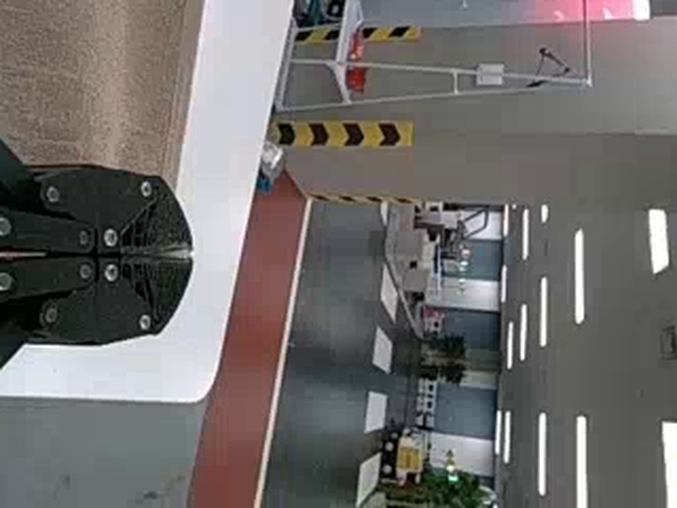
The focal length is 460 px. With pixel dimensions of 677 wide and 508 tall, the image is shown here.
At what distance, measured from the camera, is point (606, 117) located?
6.777ft

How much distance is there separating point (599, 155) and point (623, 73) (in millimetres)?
387

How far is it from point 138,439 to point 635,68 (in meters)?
2.65

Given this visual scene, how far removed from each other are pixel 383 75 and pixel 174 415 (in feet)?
6.30

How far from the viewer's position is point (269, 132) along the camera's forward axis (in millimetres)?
2487

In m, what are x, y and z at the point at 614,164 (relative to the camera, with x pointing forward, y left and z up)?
(2.243, -1.371, 0.447)

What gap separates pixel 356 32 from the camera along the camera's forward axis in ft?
7.48

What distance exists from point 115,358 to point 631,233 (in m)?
5.05

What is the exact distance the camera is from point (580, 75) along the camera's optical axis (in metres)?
2.17

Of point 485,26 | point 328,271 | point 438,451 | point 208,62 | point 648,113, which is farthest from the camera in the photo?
point 438,451

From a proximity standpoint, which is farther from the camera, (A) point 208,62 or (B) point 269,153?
(B) point 269,153

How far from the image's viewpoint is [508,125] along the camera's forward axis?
2.16 metres

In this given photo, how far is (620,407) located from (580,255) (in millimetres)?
2373

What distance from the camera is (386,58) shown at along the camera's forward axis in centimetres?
246.7

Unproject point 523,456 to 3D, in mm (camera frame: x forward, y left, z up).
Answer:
(9105, -3708, -4051)

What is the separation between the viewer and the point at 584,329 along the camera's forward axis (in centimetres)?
572.3

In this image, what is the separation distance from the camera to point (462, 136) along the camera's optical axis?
222.4cm

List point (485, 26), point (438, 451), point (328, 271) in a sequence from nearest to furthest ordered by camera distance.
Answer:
1. point (485, 26)
2. point (328, 271)
3. point (438, 451)

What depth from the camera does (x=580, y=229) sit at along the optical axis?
246.23 inches

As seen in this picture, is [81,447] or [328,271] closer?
[81,447]

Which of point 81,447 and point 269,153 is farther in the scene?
point 269,153

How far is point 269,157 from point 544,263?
749.3 cm

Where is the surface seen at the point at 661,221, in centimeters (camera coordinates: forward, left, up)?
(369.8, -264.8, 26.9)
